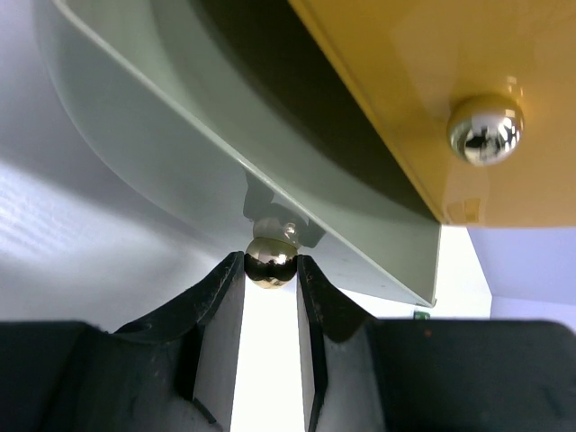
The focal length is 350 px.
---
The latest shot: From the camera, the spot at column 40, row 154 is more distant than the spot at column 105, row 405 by 9.5 cm.
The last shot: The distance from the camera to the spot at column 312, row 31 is 10.9 cm.
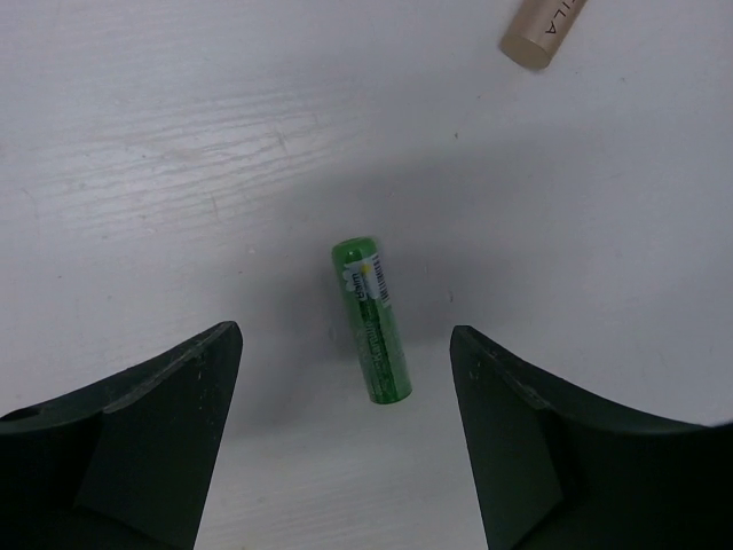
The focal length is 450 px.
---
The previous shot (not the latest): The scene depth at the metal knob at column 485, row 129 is 11.0 cm.
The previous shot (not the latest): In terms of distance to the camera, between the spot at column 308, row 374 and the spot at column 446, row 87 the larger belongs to the spot at column 446, row 87.
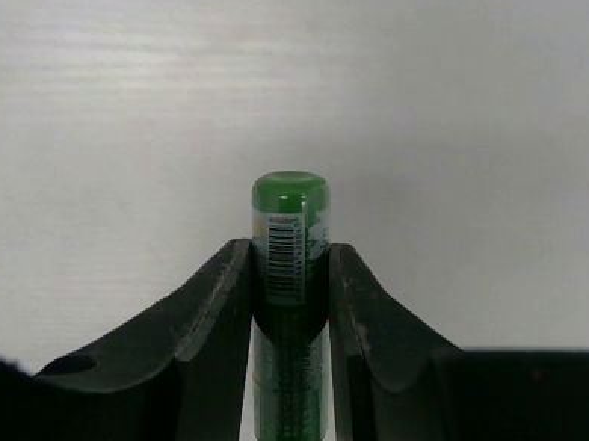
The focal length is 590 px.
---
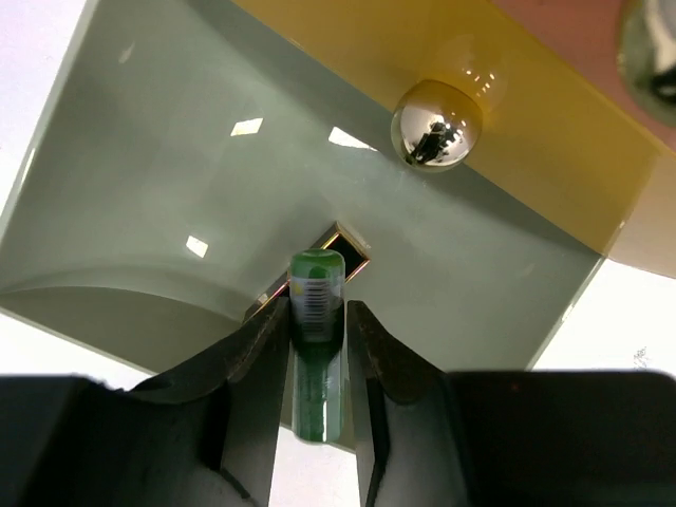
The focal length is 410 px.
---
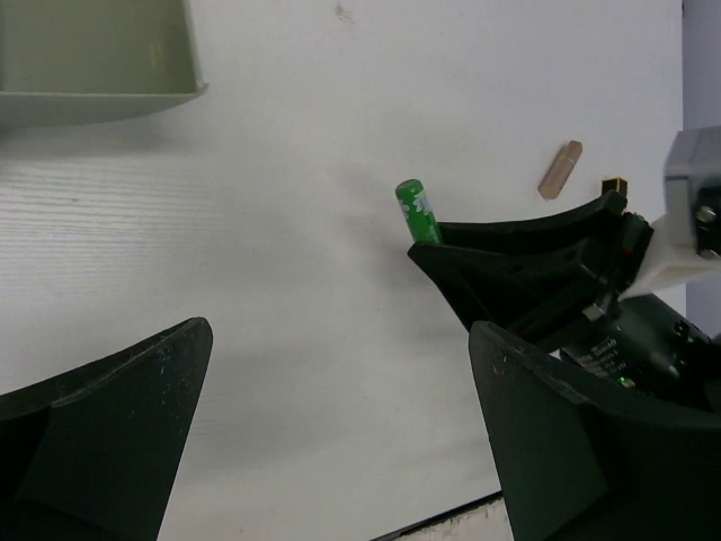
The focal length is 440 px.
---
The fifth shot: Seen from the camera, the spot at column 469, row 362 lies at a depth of 42.5 cm.
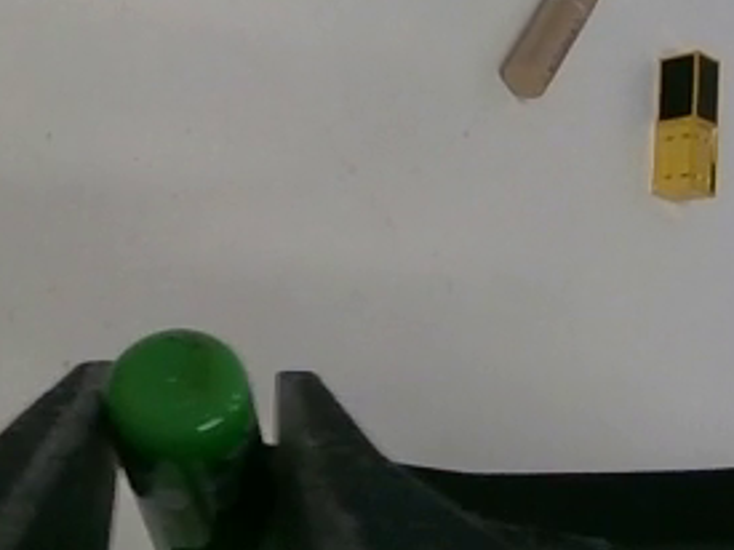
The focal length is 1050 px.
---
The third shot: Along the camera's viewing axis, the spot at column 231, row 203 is 24.9 cm out.
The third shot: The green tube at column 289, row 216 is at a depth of 13.1 cm.
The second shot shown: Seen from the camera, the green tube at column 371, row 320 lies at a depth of 17.4 cm.
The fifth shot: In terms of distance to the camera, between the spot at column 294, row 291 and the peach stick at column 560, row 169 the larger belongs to the peach stick at column 560, row 169.
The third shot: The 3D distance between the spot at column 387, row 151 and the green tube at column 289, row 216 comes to 12.5 cm.
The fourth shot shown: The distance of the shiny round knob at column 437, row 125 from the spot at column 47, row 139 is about 13.6 cm.
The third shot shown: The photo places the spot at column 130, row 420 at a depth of 5.4 cm.
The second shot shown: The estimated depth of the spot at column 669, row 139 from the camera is 18.9 cm.
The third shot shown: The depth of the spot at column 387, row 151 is 24.6 cm.
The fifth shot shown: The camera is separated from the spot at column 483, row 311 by 27.9 cm.
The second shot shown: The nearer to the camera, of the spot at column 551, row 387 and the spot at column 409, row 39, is the spot at column 551, row 387.
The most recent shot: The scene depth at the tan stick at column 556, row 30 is 48.2 cm.
